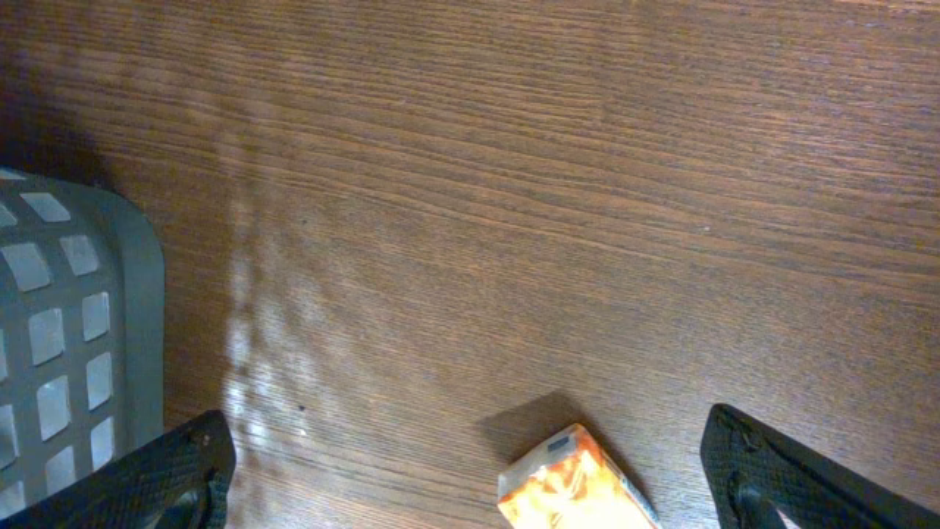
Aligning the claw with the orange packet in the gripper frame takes 2 in right and 5 in down.
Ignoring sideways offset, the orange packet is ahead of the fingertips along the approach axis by 3 in.
